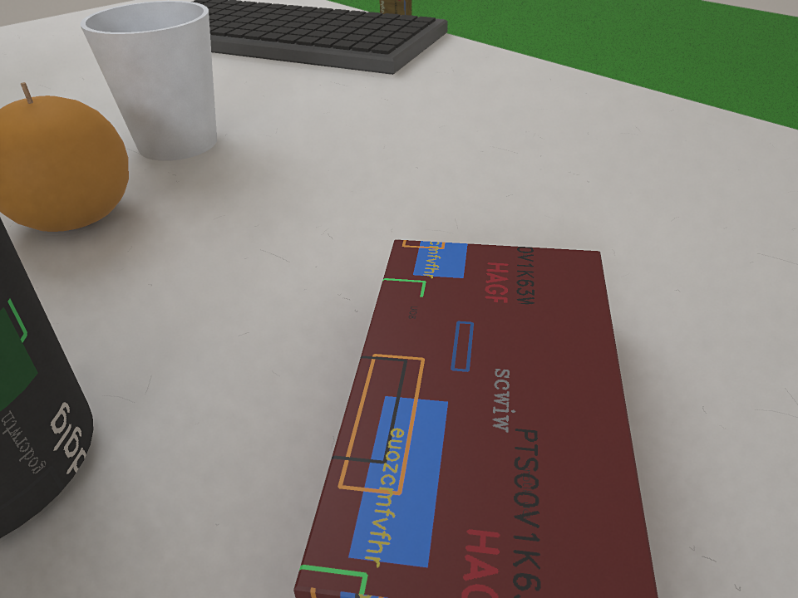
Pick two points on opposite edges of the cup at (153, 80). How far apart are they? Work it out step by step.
Actual size ≈ 6.4 cm
Edges: (107, 84), (212, 77)
Size in the image = sqrt((212 - 107)^2 + (84 - 77)^2) = 105 px
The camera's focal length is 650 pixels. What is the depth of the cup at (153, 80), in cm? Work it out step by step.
Depth = focal length * actual size / size in the image = 650 * 6.4 / 105 = 39.6 cm
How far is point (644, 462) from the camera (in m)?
0.23
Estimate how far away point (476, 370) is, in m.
0.22
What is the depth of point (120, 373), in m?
0.27
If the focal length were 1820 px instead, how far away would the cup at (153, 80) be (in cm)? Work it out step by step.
Depth = focal length * actual size / size in the image = 1820 * 6.4 / 105 = 110.9 cm
